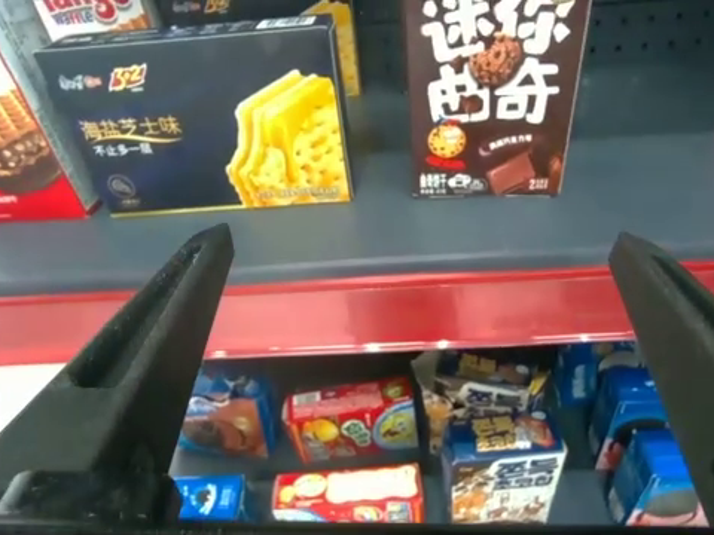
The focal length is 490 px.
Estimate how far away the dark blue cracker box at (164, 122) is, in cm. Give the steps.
Actual size ≈ 16.2 cm
Edges: (69, 131), (340, 107)
Apparent size = √((340 - 69)² + (131 - 107)²) = 272 px
Distance = focal length · actual size / apparent size = 490 · 16.2 / 272 = 29.2 cm
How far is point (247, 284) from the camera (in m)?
0.267
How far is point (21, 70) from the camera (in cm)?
27.1
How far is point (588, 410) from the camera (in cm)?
62.1
